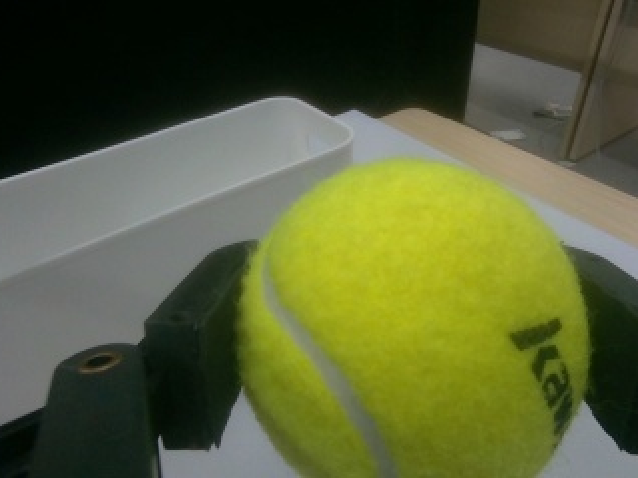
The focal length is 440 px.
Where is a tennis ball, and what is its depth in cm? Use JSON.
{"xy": [415, 343], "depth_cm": 5.9}
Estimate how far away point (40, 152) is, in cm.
98.9
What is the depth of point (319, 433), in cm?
6.5
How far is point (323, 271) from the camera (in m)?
0.063
